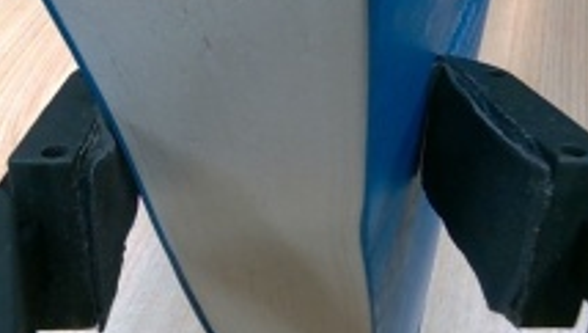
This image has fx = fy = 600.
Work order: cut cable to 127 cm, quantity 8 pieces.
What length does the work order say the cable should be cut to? 127 cm
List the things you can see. Two black gripper fingers, a blue and grey object, a light wood-grain surface
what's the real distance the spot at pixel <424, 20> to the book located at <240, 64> 0.030 metres
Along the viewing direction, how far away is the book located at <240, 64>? 0.069 metres
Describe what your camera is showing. Two black gripper fingers are on either side of a blue and pale grey object, above a light wood-grain surface.
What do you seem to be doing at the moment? I seem to be grasping a blue and grey object between my gripper fingers.
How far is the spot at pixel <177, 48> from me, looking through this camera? 0.069 metres
